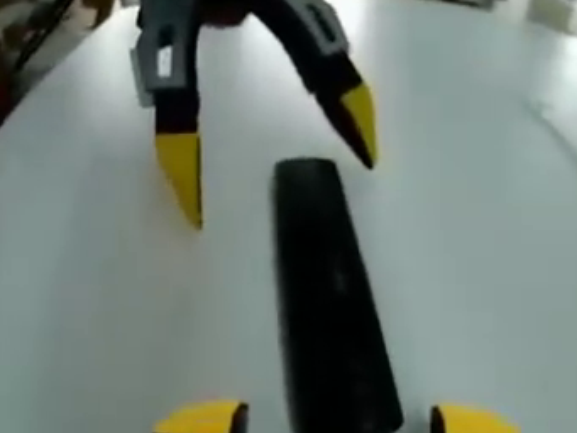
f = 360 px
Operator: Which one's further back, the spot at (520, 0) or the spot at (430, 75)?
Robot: spot at (520, 0)
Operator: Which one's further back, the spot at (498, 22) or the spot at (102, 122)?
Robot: spot at (498, 22)
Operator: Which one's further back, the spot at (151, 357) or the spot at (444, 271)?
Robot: spot at (444, 271)
